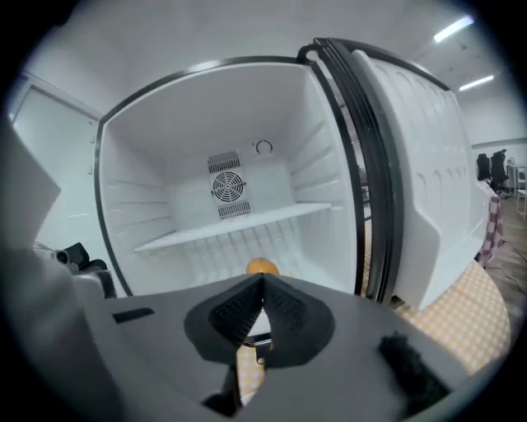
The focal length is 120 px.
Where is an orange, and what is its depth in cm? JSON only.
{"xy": [261, 266], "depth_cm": 23.2}
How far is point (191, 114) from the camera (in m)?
0.178
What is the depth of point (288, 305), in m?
0.071
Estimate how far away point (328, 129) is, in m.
0.147
